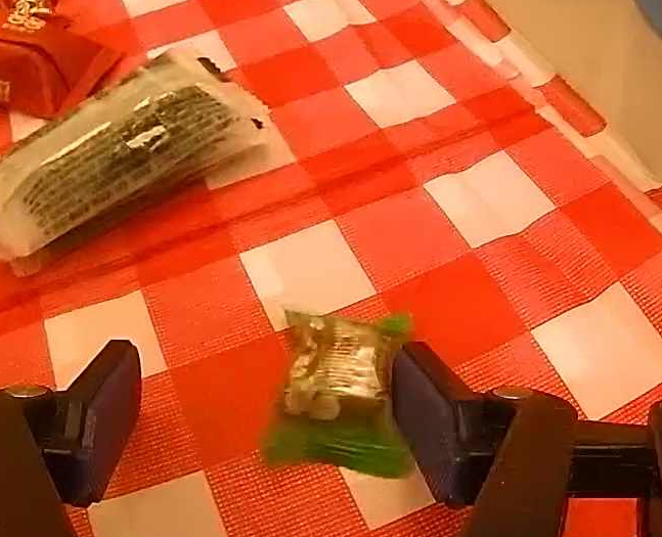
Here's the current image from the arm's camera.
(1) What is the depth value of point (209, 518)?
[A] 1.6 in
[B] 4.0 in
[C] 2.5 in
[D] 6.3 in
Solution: [D]
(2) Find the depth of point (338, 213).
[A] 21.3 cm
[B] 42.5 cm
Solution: [A]
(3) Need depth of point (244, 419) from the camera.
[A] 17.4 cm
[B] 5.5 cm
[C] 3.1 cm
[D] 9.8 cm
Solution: [A]
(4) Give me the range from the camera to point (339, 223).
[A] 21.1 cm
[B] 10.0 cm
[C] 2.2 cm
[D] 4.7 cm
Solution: [A]
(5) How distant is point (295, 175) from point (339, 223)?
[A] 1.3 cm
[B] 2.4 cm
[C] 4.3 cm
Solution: [B]
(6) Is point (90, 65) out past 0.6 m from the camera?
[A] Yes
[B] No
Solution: [B]
